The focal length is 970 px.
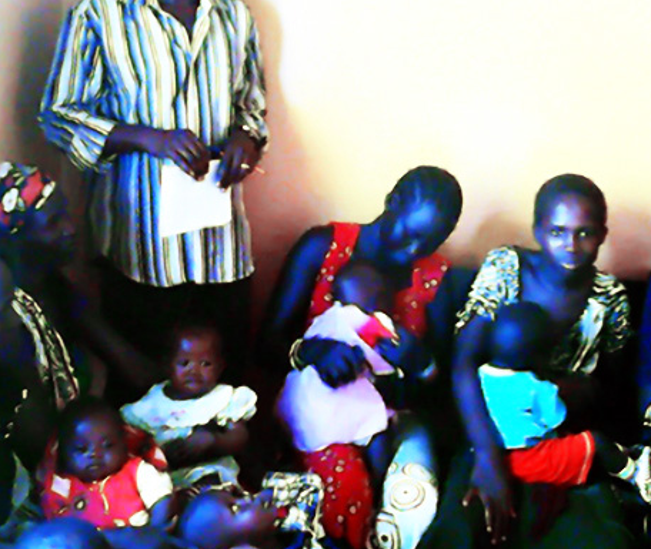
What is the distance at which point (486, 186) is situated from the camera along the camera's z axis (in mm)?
2513

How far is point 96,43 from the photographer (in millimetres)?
2172

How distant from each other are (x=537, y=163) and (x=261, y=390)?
3.00ft

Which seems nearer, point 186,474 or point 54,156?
point 186,474

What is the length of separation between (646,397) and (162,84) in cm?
129

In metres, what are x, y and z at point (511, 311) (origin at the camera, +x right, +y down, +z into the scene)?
(0.40, 0.08, 2.07)

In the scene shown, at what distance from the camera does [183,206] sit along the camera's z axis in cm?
217

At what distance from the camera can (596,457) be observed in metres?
2.05

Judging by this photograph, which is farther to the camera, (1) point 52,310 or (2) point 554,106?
(2) point 554,106

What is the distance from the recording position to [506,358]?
2015mm

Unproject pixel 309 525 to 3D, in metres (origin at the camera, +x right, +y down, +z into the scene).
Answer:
(-0.03, 0.48, 1.88)

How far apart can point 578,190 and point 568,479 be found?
0.61 m

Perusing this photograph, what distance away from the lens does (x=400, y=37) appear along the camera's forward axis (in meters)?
2.45

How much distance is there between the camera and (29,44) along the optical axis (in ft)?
7.54

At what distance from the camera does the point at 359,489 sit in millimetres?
2031

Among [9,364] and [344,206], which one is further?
[344,206]

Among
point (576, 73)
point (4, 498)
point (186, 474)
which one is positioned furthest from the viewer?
point (576, 73)

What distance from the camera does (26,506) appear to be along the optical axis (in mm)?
1676

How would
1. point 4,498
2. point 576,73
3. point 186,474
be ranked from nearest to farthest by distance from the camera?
point 4,498, point 186,474, point 576,73

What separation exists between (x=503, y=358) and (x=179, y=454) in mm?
687

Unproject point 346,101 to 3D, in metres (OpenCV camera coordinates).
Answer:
(0.05, -0.45, 2.51)

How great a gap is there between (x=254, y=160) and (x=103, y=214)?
37 centimetres

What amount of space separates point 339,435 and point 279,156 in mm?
822
